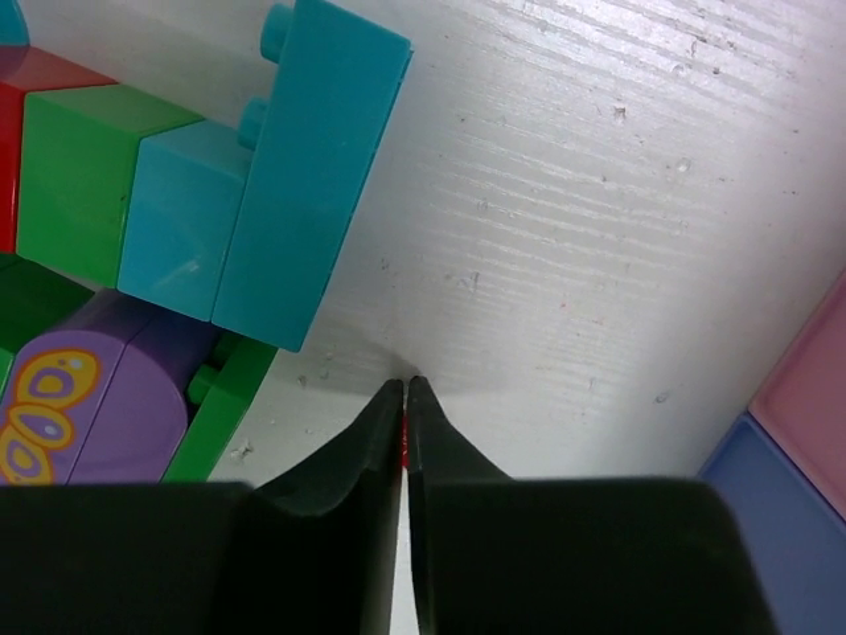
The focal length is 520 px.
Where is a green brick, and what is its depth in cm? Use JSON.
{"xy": [83, 132], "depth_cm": 9.0}
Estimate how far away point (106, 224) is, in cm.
9.7
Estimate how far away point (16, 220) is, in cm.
9.7
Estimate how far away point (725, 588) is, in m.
0.030
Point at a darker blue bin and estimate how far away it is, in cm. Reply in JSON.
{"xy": [795, 535], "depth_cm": 12.9}
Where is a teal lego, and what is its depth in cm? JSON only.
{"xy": [315, 135], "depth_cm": 9.0}
